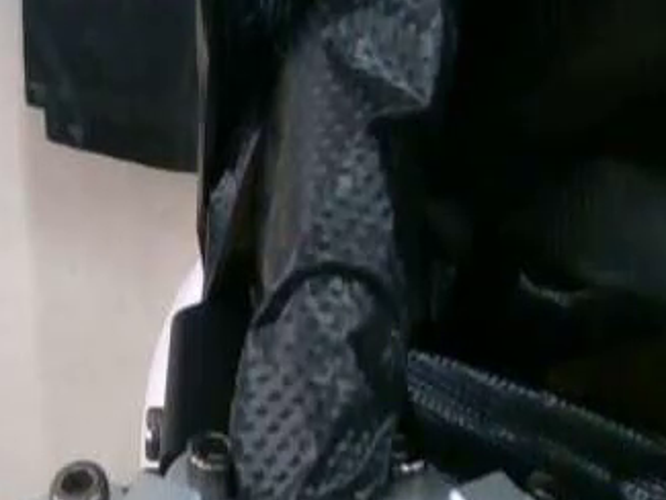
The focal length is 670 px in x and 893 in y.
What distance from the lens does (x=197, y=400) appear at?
103 millimetres

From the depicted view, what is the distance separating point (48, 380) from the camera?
46.8 centimetres

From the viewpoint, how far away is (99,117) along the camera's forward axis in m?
0.313

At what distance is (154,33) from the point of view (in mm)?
298

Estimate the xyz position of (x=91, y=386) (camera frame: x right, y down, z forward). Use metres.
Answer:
(-0.188, 0.080, 0.492)

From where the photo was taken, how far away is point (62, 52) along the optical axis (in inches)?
11.66

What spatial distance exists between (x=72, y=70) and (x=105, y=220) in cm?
14.9

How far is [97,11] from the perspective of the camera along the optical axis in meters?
0.291

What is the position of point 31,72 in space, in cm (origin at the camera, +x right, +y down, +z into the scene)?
(-14.5, -6.5, 30.3)

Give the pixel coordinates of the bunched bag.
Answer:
(318, 328)

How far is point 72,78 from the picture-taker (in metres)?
0.301

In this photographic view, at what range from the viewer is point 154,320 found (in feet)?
1.628
